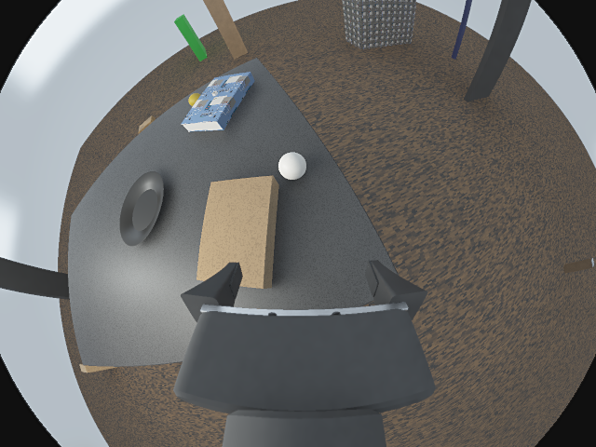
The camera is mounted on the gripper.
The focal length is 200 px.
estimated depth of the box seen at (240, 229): 10.9 inches.
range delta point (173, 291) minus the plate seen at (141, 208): -2.9 inches.
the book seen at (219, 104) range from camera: 14.8 inches.
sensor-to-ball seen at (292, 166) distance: 11.1 inches.
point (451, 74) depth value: 45.6 inches.
